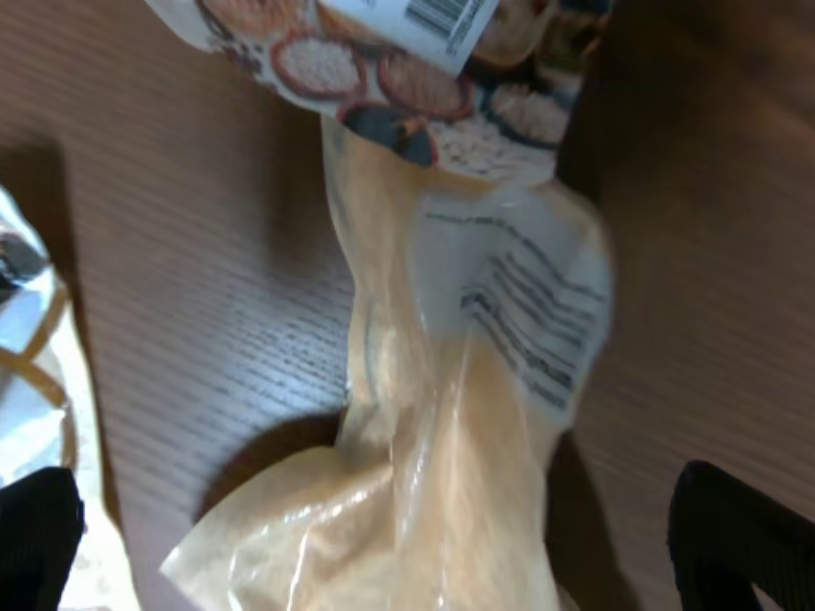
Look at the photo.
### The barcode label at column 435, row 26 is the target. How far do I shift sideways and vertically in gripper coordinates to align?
right by 2.2 cm, up by 7.5 cm

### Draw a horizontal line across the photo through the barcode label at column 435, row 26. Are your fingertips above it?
no

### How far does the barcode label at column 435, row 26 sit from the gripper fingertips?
10.2 cm

